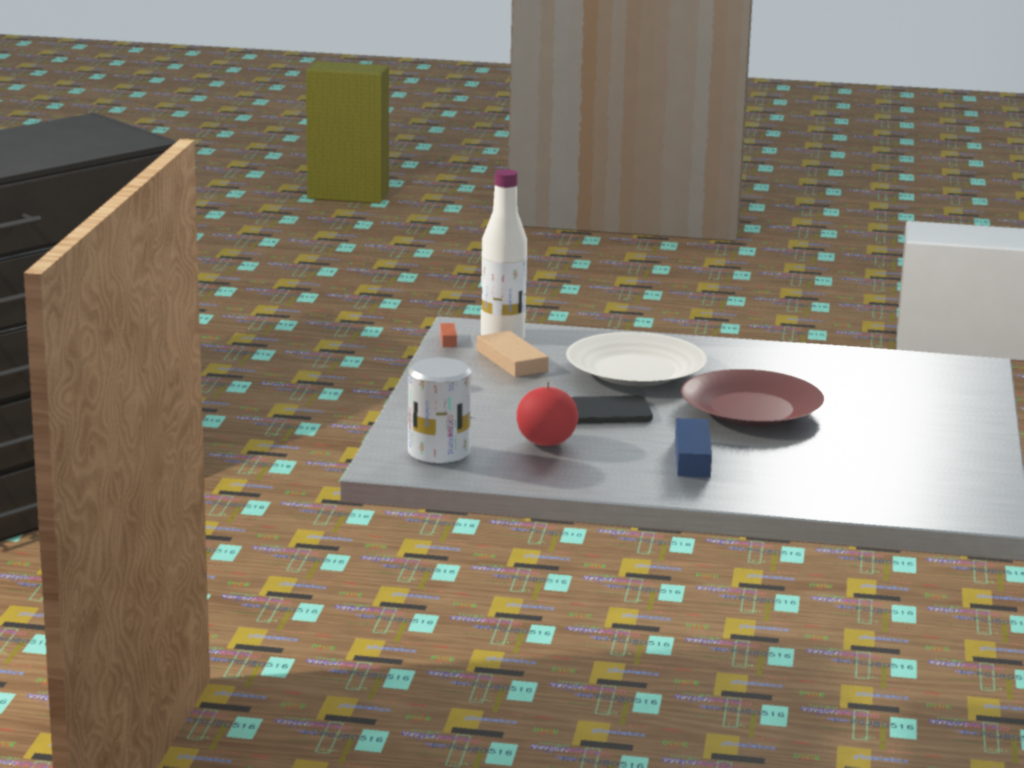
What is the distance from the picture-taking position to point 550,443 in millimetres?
2737

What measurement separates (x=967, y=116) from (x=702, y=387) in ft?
13.585

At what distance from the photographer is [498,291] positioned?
10.050 feet

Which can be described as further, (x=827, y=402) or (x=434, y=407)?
(x=827, y=402)

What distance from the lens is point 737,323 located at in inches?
198.42

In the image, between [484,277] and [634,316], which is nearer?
[484,277]

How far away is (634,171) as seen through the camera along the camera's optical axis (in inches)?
219.64

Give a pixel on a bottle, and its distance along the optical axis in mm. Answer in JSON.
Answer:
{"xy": [504, 262], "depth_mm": 3048}

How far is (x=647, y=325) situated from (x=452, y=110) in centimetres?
192.7

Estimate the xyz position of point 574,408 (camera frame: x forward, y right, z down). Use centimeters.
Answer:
(273.8, 7.5, 2.9)

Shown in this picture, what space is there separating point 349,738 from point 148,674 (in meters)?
0.332

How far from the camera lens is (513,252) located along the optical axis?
3.045 m

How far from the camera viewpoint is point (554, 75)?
5527mm

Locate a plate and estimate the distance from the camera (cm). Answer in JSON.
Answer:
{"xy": [752, 396], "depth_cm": 291.3}

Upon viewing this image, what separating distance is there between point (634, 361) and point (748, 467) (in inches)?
14.23

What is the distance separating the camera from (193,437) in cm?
327.7

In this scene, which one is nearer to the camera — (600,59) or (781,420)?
(781,420)

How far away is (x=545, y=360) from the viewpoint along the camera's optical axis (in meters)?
2.984

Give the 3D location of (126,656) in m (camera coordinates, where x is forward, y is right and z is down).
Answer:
(3.042, -0.513, 0.362)
